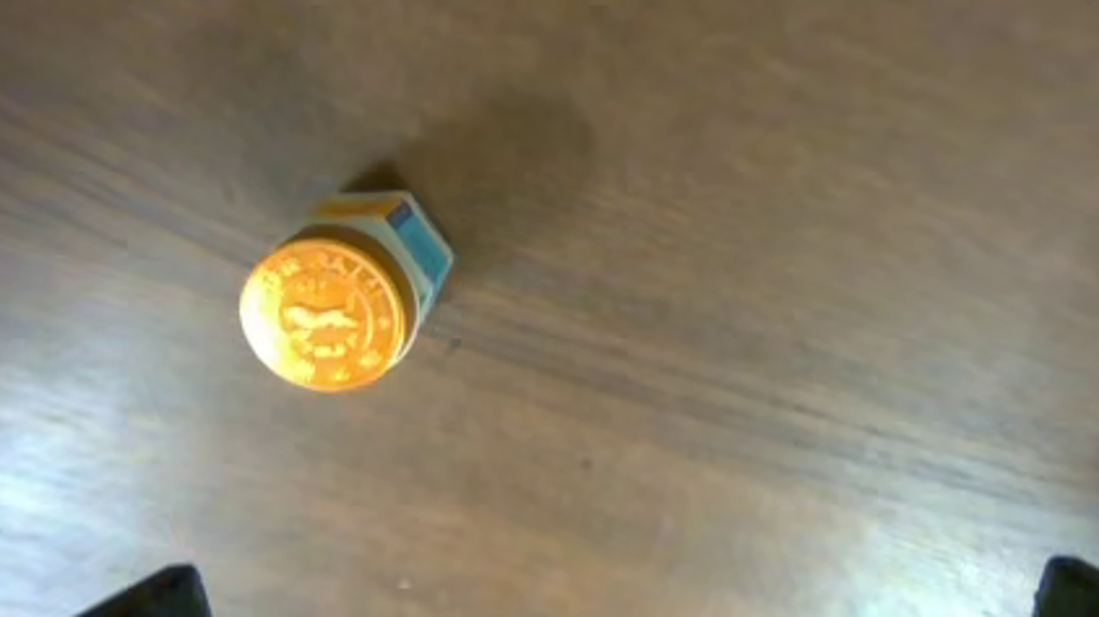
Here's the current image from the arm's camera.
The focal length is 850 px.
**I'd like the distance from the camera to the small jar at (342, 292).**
19.6 centimetres.

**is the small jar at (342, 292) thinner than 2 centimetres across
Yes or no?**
No.

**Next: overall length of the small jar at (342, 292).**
5.6 centimetres.

